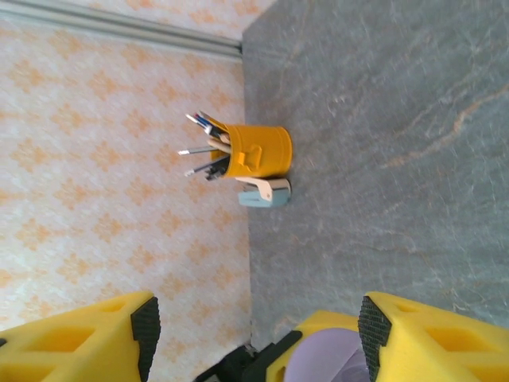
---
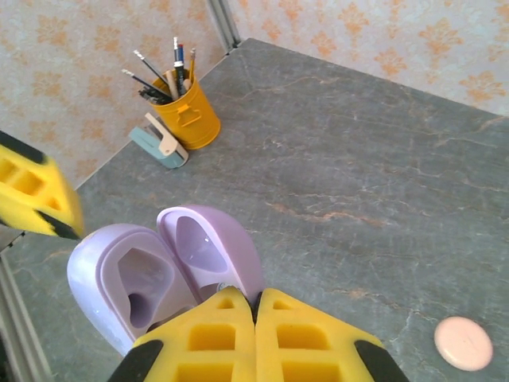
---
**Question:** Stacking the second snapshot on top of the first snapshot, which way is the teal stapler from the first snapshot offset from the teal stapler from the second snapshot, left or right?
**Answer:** right

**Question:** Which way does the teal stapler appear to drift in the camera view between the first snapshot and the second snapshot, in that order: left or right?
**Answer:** left

